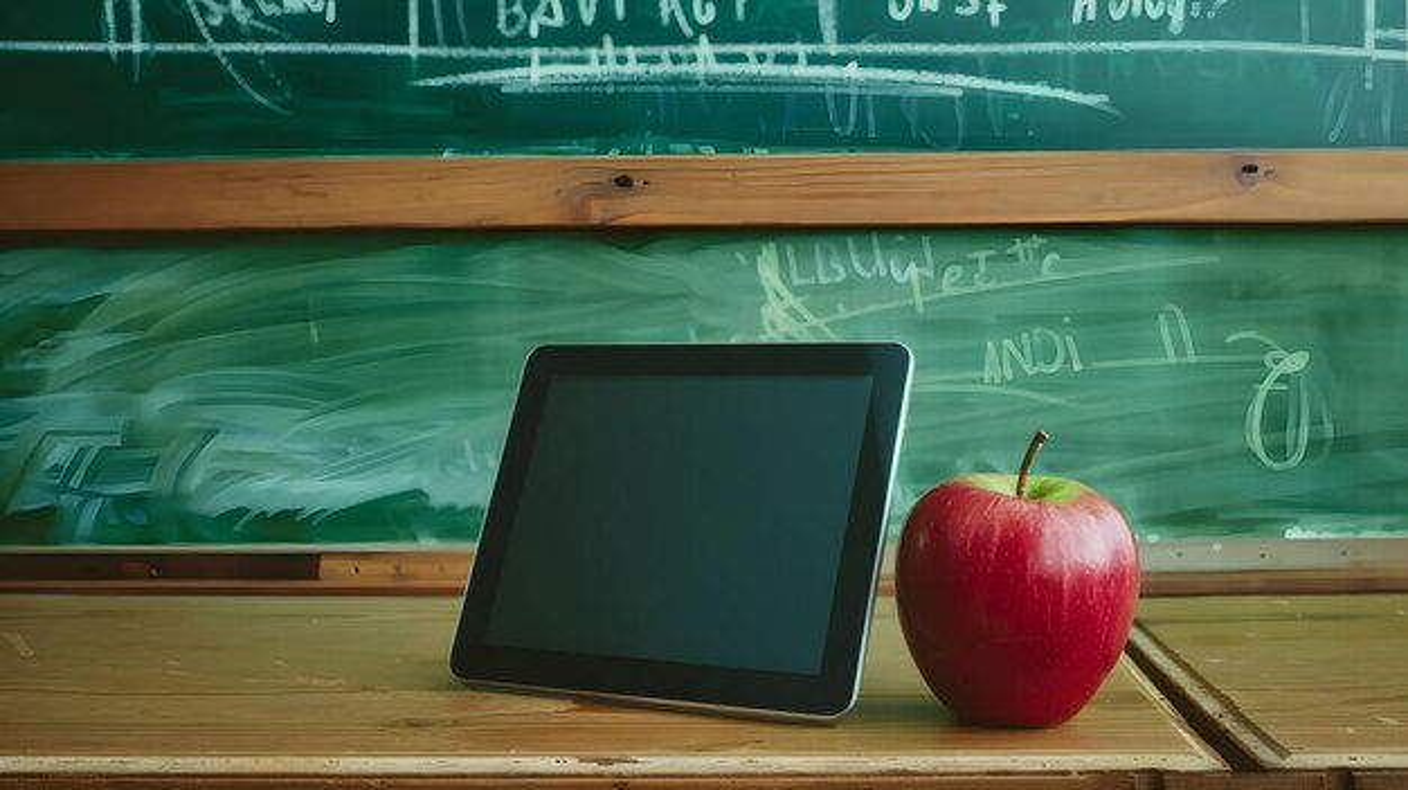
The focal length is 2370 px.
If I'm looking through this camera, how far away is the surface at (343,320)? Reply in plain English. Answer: The estimated depth of the surface at (343,320) from the camera is 1.22 m.
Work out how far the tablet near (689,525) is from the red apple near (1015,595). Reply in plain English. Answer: A straight line from the tablet near (689,525) to the red apple near (1015,595) would be 0.16 m long.
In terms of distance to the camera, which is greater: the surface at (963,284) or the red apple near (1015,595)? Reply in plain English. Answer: From the camera's viewpoint, the farther of the surface at (963,284) and the red apple near (1015,595) is the surface at (963,284).
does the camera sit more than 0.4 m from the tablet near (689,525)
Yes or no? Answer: Yes.
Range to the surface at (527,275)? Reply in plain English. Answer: The camera sees the surface at (527,275) at a depth of 1.22 m.
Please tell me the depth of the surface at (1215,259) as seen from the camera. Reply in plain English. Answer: The surface at (1215,259) lies at roughly 1.20 m from the camera.
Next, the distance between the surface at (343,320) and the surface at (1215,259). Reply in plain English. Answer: The Euclidean distance from the surface at (343,320) to the surface at (1215,259) measures 0.45 m.
